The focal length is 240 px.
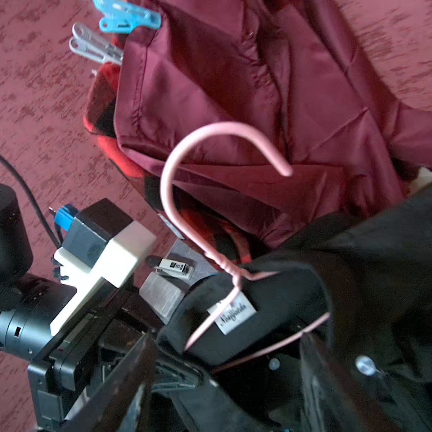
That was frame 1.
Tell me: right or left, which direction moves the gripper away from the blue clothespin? Right
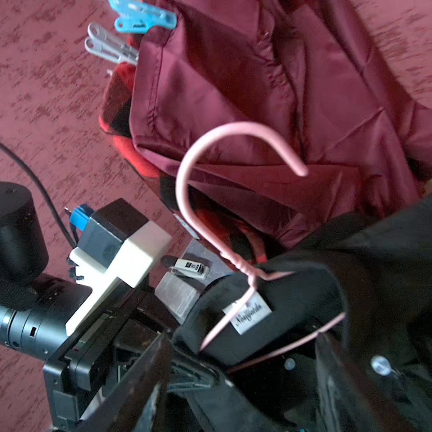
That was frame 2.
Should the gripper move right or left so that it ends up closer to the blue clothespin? Left
